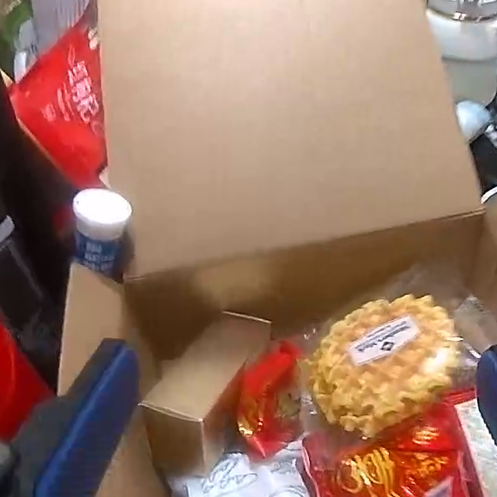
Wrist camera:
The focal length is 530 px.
If the robot grabbed the red snack packet @ (269, 393) when it meant to grab the waffle, did it err to the right or left?
Answer: Left.
If things can only be pushed rightward in the camera's view, which of the waffle or the red snack packet @ (269, 393) should be pushed to widen the gap between them?
Answer: The waffle.
